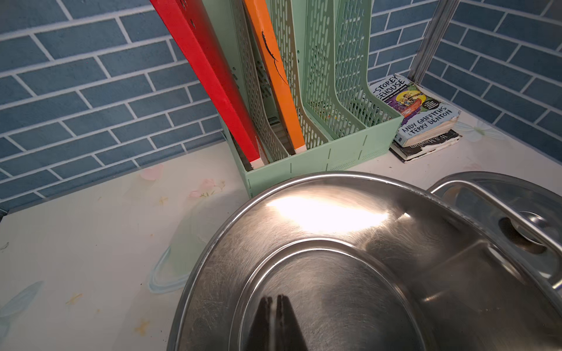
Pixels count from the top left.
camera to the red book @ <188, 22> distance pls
Depth: 19.0 cm.
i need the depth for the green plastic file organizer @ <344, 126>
It's about 43.0 cm away.
